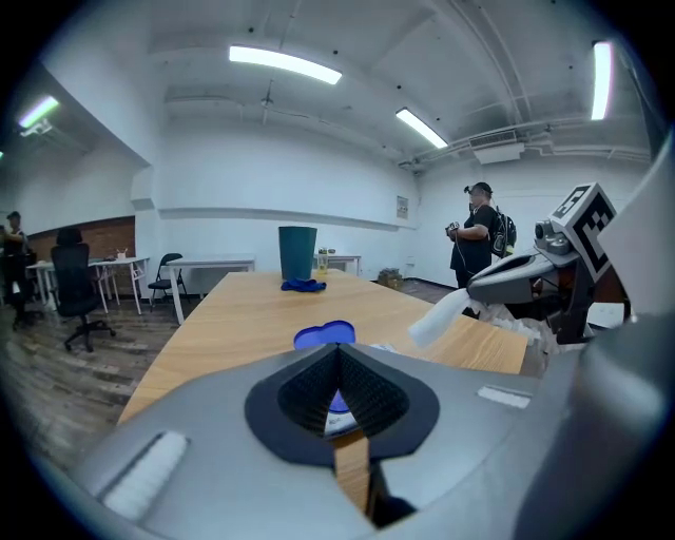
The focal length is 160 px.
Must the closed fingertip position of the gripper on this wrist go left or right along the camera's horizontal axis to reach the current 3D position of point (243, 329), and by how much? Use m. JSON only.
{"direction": "left", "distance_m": 0.233}

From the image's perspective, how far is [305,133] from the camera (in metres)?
2.447

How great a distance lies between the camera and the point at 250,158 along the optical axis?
2138 mm

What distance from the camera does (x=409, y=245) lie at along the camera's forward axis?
4.147 m

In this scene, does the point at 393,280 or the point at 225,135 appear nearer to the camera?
the point at 225,135

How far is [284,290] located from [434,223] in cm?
422.4

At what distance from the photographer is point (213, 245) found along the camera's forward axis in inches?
86.86

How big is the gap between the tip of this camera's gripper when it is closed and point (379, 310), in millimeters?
420

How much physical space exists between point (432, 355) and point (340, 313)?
0.903 feet

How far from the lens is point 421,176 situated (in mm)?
3835

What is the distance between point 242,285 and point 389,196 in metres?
3.764

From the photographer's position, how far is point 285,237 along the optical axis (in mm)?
781

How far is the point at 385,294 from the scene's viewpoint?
0.668 m

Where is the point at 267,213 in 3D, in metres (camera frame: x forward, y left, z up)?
(2.532, 1.184, 0.883)

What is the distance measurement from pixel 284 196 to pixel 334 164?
48.11 inches

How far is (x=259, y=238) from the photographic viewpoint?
2.545m

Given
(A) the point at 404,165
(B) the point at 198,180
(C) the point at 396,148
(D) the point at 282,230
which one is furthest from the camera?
(A) the point at 404,165

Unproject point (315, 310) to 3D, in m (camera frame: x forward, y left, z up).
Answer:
(0.483, 0.064, -0.143)

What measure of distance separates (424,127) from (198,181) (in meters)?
3.571

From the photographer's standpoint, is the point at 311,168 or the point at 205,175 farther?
the point at 311,168

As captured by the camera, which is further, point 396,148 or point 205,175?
point 396,148

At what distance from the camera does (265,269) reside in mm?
2664

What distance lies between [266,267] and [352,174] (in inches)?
98.88

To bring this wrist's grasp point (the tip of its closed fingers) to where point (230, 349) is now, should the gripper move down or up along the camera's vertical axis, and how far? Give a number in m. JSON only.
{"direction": "down", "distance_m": 0.114}

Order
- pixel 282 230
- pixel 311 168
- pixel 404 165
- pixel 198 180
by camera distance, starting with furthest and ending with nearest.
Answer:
1. pixel 404 165
2. pixel 311 168
3. pixel 198 180
4. pixel 282 230

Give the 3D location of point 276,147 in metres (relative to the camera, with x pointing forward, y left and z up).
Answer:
(2.289, 1.031, 2.047)

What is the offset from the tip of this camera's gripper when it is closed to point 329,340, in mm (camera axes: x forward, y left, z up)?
(142, 19, -74)
